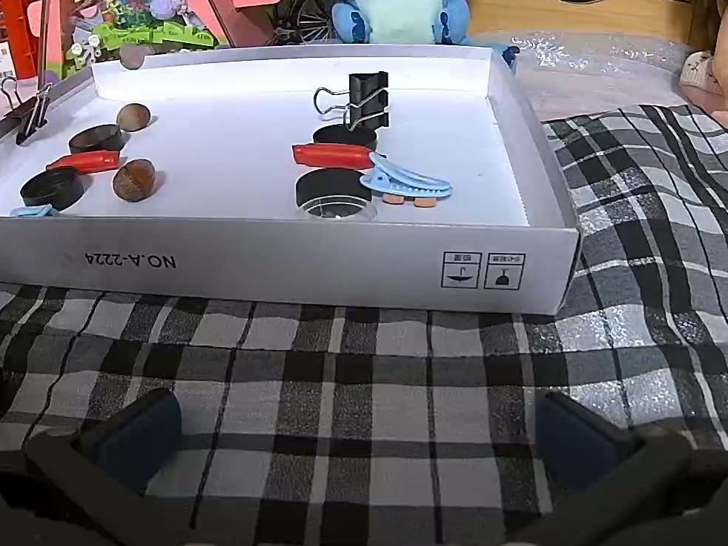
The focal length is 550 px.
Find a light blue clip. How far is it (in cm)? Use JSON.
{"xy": [389, 180], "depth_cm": 24.1}
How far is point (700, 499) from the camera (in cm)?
6.8
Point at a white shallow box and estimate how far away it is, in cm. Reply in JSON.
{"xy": [220, 231], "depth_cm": 17.6}
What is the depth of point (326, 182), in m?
0.246
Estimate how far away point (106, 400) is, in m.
0.154
